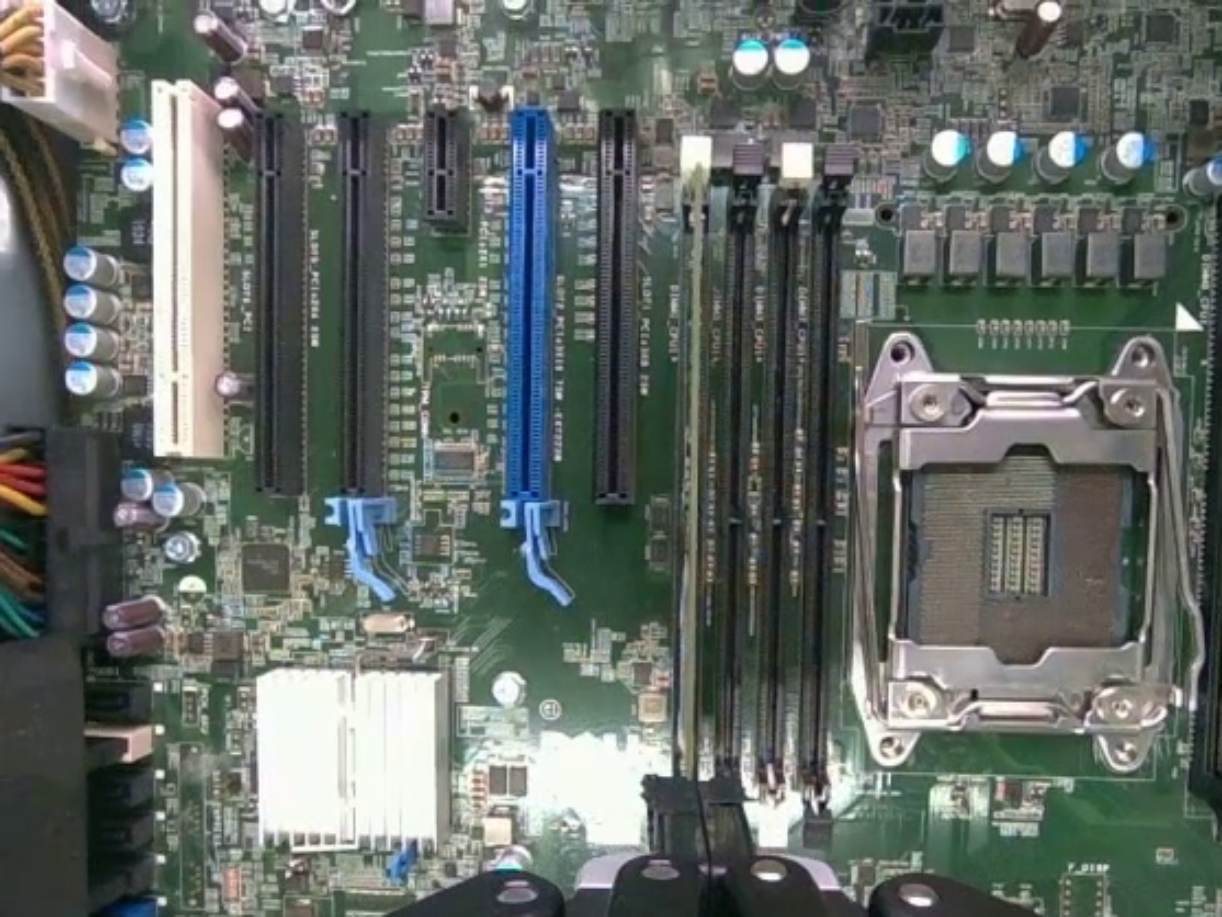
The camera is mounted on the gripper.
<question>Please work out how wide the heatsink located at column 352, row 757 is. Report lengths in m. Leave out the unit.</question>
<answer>0.046</answer>
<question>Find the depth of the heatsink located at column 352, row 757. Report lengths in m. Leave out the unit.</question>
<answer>0.204</answer>
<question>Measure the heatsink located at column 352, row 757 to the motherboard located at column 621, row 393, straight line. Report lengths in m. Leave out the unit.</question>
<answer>0.107</answer>
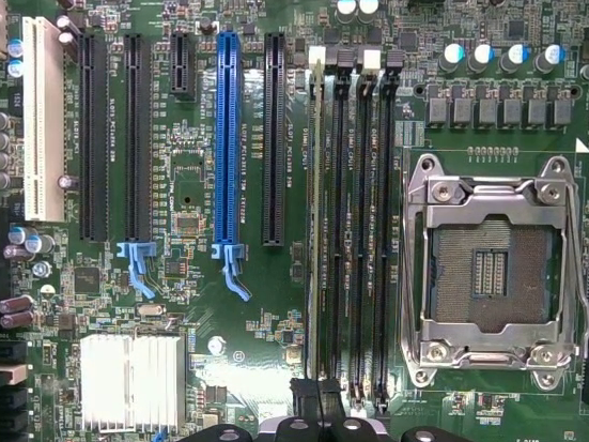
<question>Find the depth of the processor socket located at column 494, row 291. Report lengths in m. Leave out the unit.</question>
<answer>0.184</answer>
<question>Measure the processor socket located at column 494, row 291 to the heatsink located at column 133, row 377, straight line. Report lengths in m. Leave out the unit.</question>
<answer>0.163</answer>
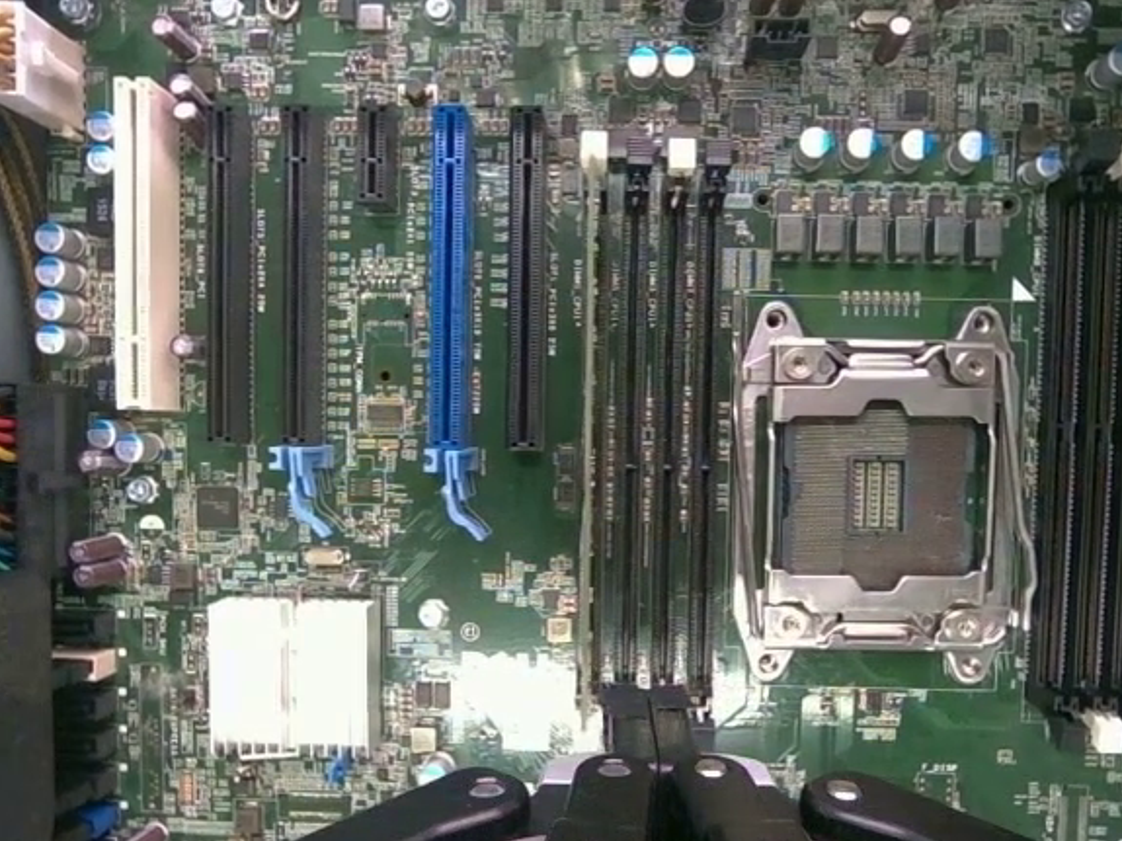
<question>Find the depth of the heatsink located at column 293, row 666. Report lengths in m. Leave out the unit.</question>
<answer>0.205</answer>
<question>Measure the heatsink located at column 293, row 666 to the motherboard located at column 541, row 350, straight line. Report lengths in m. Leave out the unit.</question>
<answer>0.108</answer>
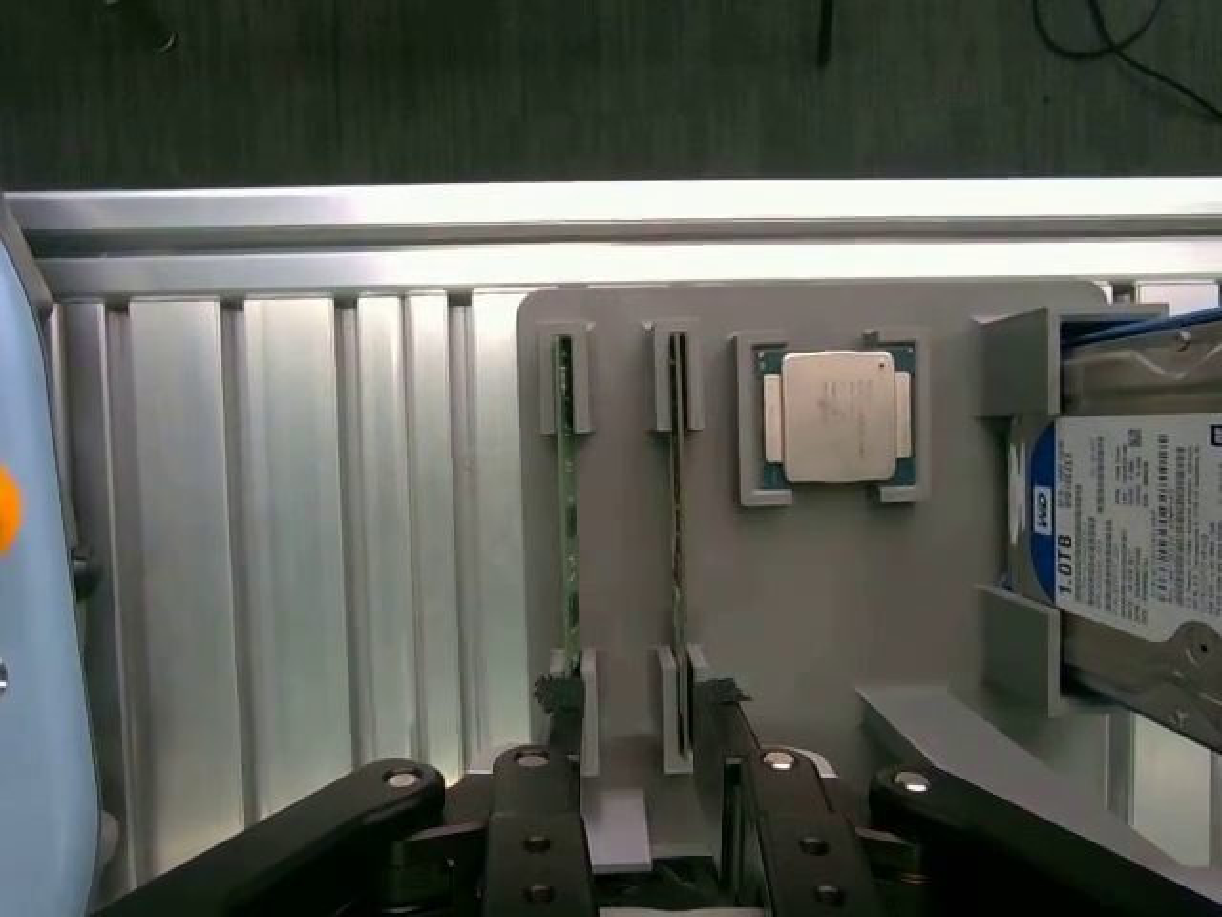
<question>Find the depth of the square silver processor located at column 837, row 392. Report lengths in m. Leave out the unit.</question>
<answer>0.246</answer>
